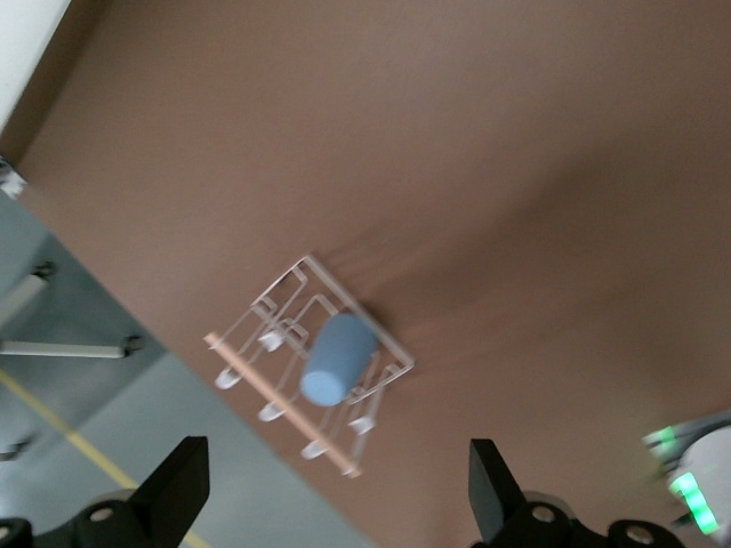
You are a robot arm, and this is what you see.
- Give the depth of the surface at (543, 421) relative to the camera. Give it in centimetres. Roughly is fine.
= 65
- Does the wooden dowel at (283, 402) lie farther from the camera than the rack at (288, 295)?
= No
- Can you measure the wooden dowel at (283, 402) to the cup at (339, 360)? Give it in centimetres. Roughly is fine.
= 8
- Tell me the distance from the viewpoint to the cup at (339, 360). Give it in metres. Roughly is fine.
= 0.54
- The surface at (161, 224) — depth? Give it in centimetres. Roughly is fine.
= 65
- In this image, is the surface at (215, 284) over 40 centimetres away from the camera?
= Yes
